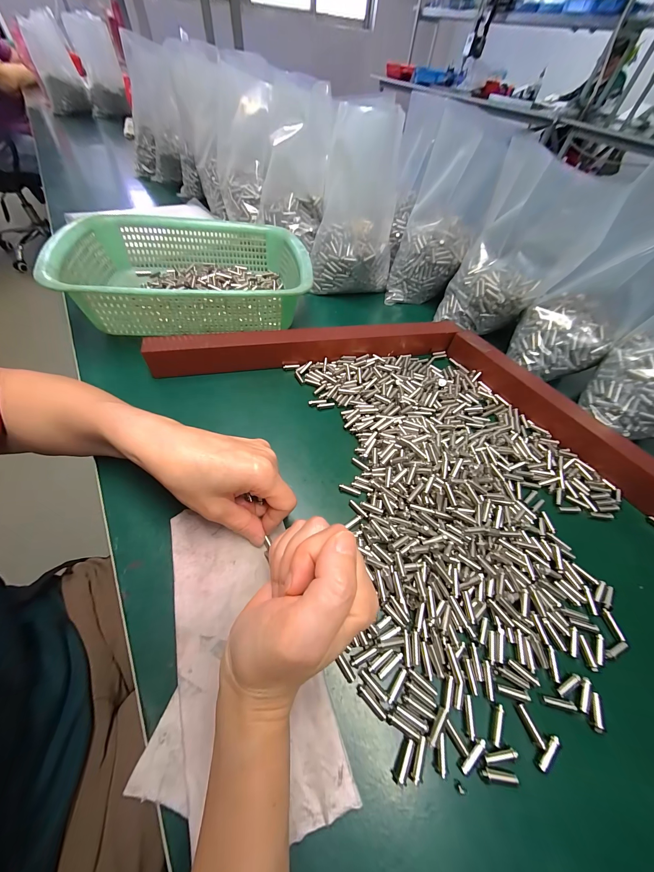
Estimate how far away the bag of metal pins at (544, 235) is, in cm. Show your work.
Edge pixels: (559, 160), (479, 335)
Actual size ~ 25.8 cm
Size in pixels = sqrt((559 - 479)**2 + (335 - 160)**2) = 192 px
Focal length ~ 280 px
Depth = focal length * actual size / size in pixels = 280 * 25.8 / 192 = 37.6 cm
